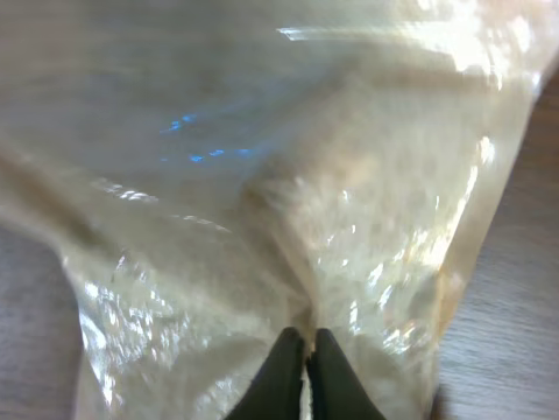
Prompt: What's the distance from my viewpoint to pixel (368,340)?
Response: 132 mm.

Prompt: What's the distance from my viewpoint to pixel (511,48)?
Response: 106 mm.

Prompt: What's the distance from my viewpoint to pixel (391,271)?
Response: 125 mm.

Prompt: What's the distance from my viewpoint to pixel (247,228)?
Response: 126 mm.

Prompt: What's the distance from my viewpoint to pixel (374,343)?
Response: 132 mm.

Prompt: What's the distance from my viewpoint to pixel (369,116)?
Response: 114 mm.

